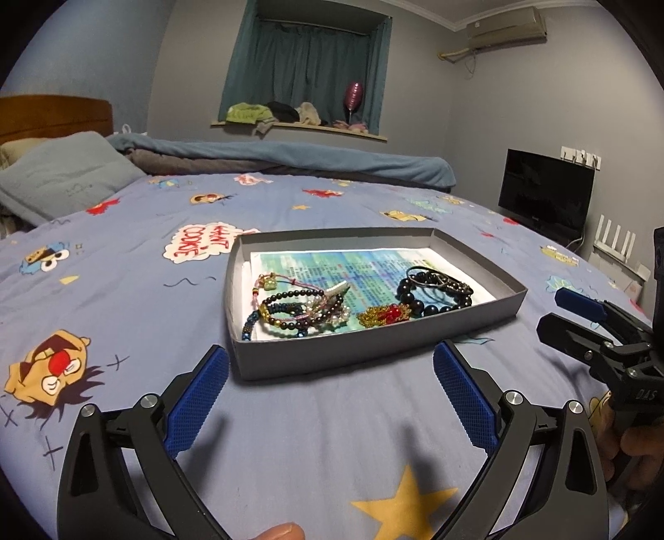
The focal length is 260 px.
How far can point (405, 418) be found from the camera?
13.1cm

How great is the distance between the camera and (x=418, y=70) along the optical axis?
6.048 feet

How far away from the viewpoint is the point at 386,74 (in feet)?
6.054

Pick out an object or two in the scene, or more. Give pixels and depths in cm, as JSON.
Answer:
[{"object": "dark monitor", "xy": [544, 191], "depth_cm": 110.4}, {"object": "printed paper sheet", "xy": [332, 266], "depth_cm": 30.5}, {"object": "rolled blue blanket", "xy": [291, 156], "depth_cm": 105.6}, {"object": "shallow grey box", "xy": [353, 351], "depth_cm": 16.3}, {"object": "blue cartoon-print sheet", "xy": [125, 266], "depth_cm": 24.1}]

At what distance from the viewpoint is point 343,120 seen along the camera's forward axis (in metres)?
2.538

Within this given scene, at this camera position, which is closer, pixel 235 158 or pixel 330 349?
pixel 330 349

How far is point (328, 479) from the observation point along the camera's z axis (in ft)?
0.314

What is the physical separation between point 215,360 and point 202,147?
117.4 cm

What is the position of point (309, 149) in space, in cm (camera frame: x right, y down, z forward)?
(-10.6, -58.2, 109.1)

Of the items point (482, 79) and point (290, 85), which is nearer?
point (482, 79)

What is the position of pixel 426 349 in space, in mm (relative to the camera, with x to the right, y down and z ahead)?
(74, 59, 186)

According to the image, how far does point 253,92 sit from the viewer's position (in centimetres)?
208.9

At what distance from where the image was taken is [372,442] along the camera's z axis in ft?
0.382

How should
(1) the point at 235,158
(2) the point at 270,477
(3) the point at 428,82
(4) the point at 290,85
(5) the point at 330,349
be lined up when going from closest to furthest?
(2) the point at 270,477, (5) the point at 330,349, (1) the point at 235,158, (3) the point at 428,82, (4) the point at 290,85

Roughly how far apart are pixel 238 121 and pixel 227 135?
0.172 m

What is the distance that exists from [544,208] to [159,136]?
9.901ft

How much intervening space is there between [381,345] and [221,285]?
6.57 inches

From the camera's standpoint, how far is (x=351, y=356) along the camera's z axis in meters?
0.166
